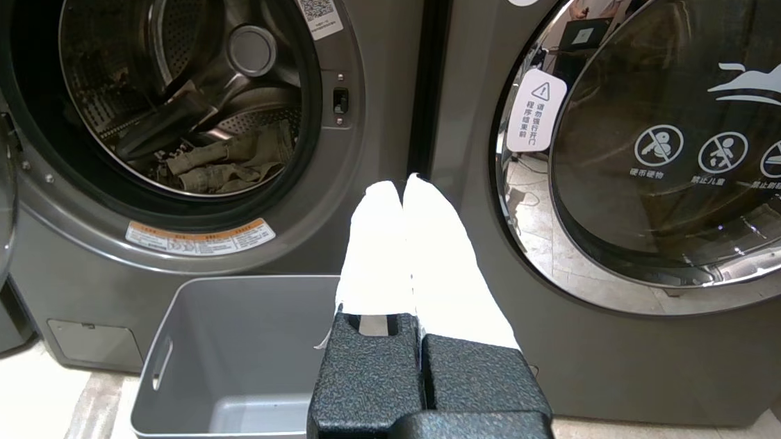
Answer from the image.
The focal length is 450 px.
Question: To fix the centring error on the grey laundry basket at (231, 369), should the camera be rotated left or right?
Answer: Left.

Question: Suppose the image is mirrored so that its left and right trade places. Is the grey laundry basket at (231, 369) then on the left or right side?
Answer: Right.

